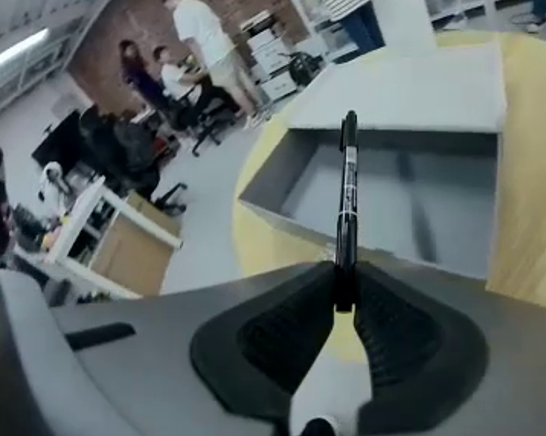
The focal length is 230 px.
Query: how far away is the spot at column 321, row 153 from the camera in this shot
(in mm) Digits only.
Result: 298
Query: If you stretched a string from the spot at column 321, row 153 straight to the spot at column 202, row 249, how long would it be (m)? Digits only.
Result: 1.555
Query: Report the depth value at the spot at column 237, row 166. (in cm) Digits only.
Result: 207.4
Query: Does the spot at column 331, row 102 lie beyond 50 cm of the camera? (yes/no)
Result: No
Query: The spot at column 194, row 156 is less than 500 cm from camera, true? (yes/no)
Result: Yes
